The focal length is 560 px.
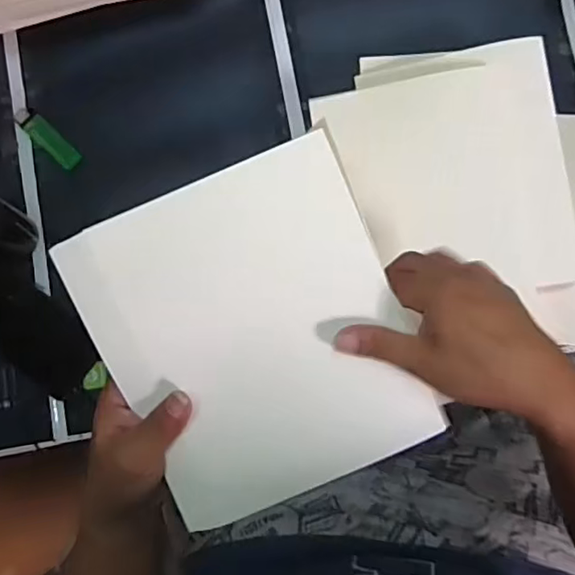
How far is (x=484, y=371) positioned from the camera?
328 mm

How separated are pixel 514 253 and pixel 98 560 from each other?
41.8 cm

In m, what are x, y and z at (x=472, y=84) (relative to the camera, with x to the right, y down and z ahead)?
(0.158, -0.174, 0.488)

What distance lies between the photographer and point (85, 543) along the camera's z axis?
1.288ft

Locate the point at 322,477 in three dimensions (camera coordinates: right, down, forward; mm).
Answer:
(24, 128, 374)

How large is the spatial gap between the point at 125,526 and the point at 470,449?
1.110 feet

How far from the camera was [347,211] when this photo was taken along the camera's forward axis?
366mm

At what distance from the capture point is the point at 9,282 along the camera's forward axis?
55.7 cm

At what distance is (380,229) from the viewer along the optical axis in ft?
1.62

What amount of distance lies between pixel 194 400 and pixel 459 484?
0.31 meters

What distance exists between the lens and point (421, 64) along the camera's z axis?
0.50 m

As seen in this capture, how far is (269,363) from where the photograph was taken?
37.4cm

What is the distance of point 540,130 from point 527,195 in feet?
0.18

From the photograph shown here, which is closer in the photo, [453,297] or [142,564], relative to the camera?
[453,297]

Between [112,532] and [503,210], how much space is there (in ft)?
1.34

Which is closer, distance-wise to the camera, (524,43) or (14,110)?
(524,43)

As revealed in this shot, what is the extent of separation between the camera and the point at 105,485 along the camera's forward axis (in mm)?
383

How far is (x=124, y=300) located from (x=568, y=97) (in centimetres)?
46.8

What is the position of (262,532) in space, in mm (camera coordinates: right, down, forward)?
(-24, 236, 530)

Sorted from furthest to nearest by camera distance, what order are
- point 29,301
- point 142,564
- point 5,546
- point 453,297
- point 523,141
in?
point 5,546, point 29,301, point 523,141, point 142,564, point 453,297

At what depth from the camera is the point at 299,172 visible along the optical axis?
1.188ft

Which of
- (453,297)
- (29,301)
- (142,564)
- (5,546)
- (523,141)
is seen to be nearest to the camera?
(453,297)
